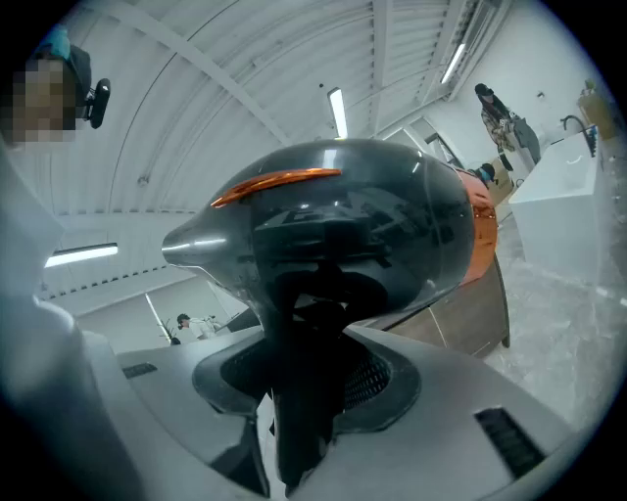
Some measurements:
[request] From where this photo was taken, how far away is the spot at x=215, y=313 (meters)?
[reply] 3.38 meters
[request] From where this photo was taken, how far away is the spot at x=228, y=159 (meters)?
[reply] 1.70 meters
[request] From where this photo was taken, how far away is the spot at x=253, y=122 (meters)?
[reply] 1.41 meters
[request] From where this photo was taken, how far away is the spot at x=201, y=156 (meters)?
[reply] 1.36 meters
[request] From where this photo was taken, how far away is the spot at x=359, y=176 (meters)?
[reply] 0.06 meters
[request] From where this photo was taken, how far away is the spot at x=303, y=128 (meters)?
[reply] 1.96 meters
